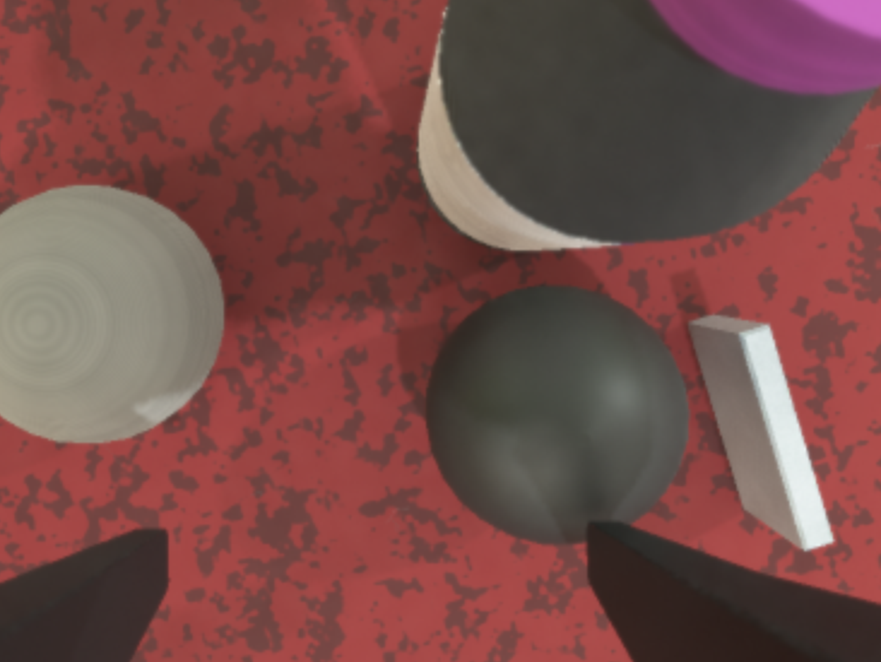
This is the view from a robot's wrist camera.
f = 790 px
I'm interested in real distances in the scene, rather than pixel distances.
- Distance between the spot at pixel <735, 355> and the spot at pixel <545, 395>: 57 millimetres
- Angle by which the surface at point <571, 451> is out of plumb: 82 degrees
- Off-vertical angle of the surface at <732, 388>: 0 degrees
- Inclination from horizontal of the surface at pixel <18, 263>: 26 degrees
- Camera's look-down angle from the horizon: 84 degrees
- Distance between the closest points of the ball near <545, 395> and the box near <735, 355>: 15 millimetres
